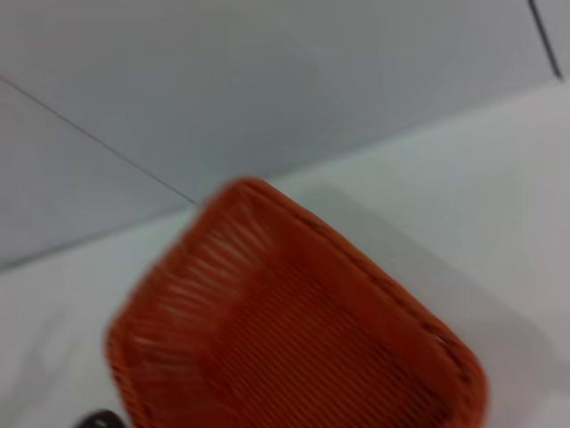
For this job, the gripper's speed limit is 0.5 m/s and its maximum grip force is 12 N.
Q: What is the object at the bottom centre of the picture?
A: It is an orange-red basket with slatted sides.
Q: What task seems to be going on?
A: Possibly reaching towards a basket
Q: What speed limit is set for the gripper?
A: The gripper's speed limit is 0.5 m/s.
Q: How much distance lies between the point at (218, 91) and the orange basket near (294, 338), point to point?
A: 24.5 cm
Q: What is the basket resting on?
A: A white surface
